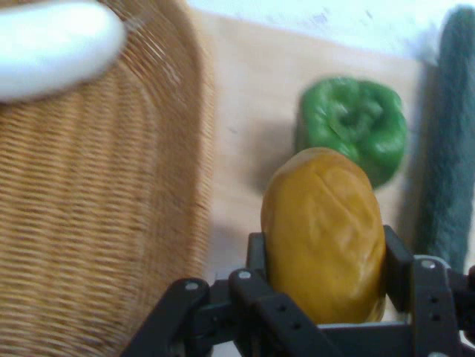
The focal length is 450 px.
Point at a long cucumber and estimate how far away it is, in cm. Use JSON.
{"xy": [452, 149], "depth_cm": 35.9}
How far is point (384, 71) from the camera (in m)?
0.409
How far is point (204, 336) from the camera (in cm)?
13.1
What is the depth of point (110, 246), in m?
0.322
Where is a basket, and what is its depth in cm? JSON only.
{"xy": [97, 209], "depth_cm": 33.1}
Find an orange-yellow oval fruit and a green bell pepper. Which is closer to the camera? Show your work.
Orange-yellow oval fruit: pixel (324, 231), depth ≈ 15.6 cm
Green bell pepper: pixel (356, 126), depth ≈ 30.8 cm
Comparison: 15.6 < 30.8
Closer: orange-yellow oval fruit
